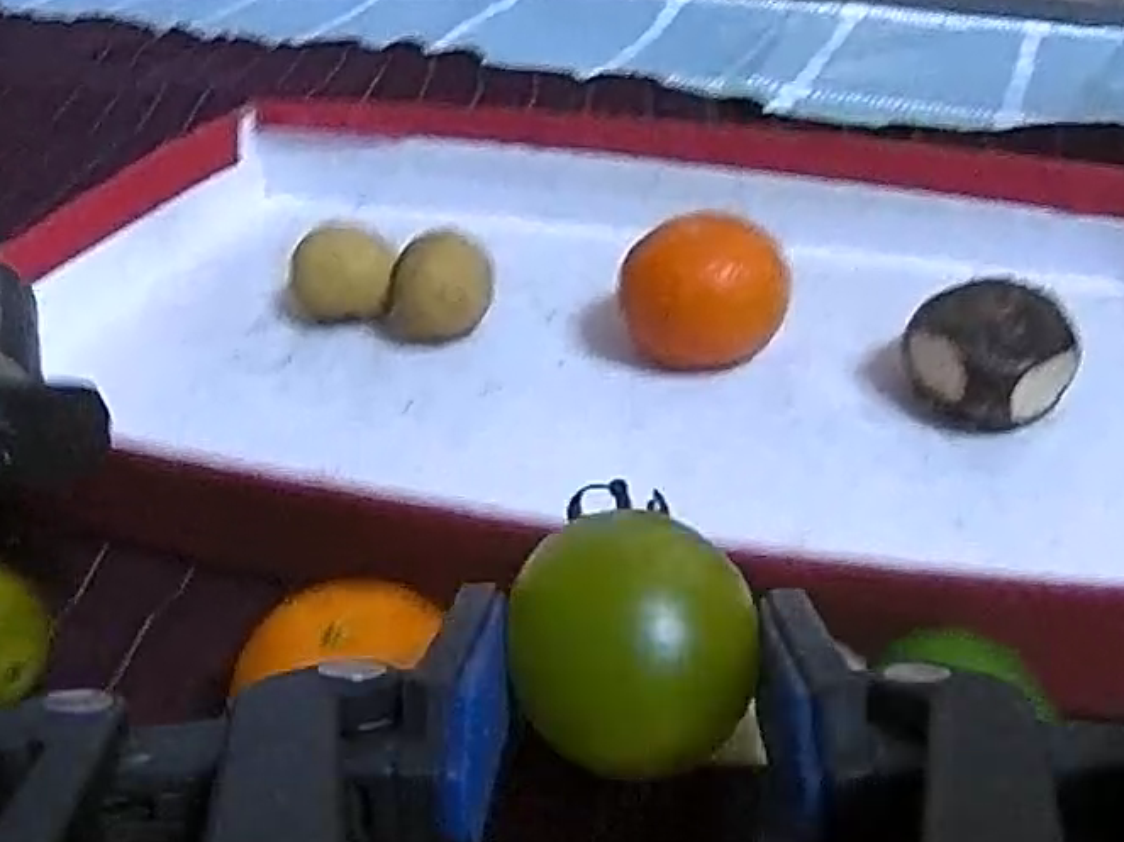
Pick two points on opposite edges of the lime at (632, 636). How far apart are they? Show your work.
Physical span ≈ 2.9 cm
Edge pixels: (622, 511), (644, 776)
Span in the image = √((644 − 622)² + (776 − 511)²) = 266 px
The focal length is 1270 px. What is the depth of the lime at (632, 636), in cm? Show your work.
Distance from the camera = focal length × physical span / span in the image = 1270 × 2.9 / 266 = 13.8 cm
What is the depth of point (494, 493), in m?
0.274
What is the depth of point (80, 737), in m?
0.080
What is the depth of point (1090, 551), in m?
0.247
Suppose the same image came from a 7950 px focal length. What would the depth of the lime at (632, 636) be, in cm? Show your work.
Distance from the camera = focal length × physical span / span in the image = 7950 × 2.9 / 266 = 86.7 cm
